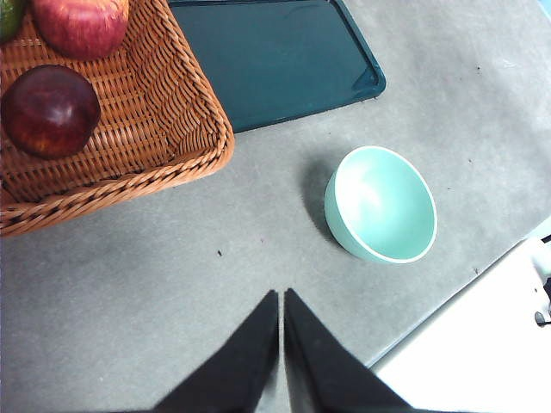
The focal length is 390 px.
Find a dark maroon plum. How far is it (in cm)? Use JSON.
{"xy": [51, 109], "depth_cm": 25.6}
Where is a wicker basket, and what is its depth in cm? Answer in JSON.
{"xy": [164, 147], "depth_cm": 34.8}
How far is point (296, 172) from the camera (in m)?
0.412
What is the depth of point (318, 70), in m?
0.473
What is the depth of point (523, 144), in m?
0.625
